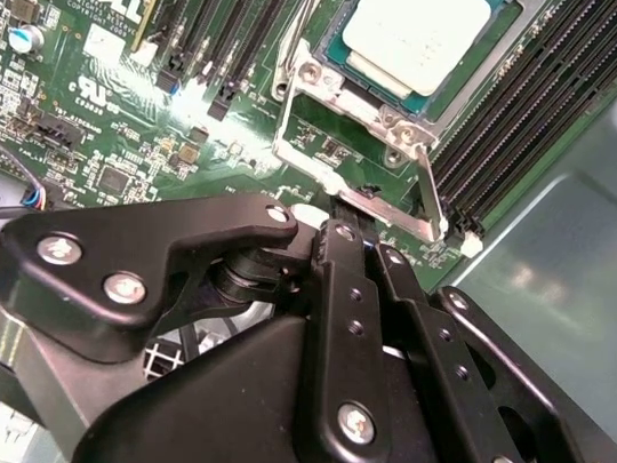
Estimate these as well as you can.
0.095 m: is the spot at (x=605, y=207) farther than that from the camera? Yes
